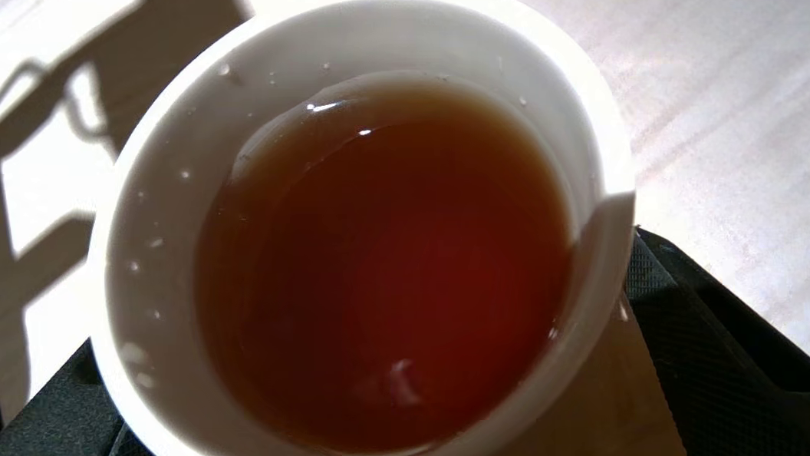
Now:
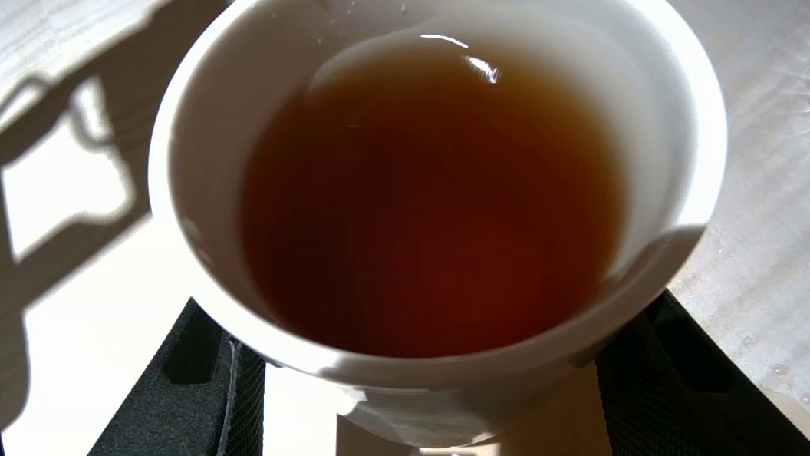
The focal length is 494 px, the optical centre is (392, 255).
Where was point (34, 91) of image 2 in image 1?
[30, 79]
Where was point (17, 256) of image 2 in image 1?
[16, 252]
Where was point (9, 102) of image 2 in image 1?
[6, 90]
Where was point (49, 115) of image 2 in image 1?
[45, 104]
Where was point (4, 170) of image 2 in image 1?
[3, 161]
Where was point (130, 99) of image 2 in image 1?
[126, 86]
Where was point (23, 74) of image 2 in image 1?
[20, 57]
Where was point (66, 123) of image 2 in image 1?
[62, 113]
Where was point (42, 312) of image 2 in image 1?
[41, 309]
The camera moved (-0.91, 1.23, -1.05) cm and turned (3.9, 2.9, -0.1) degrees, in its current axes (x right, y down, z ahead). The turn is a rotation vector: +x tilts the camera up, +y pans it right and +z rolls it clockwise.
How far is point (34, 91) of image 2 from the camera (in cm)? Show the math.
Same point in image 1: (30, 79)
Lens distortion: small
With the camera's turn undone = (30, 79) rotated by (-3.9, -2.9, 0.1) degrees = (-1, 109)
Shift in x = -1 - 34 = -35 px
Pixels from centre = -1 - 392 = -393 px
Depth = (focal length · move right - pixels from centre · move ahead) / shift = (494 · (-0.91) - (-393) · (-1.05)) / (-35) = (-449.54 - 412.65) / (-35) = -862.19 / (-35) = 24.6 cm
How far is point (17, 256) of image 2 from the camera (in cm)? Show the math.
Same point in image 1: (16, 252)
Lens distortion: small
With the camera's turn undone = (16, 252) rotated by (-3.9, -2.9, 0.1) degrees = (-26, 286)
Shift in x = -26 - 17 = -43 px
Pixels from centre = -26 - 392 = -418 px
Depth = (focal length · move right - pixels from centre · move ahead) / shift = (494 · (-0.91) - (-418) · (-1.05)) / (-43) = (-449.54 - 438.9) / (-43) = -888.44 / (-43) = 20.7 cm
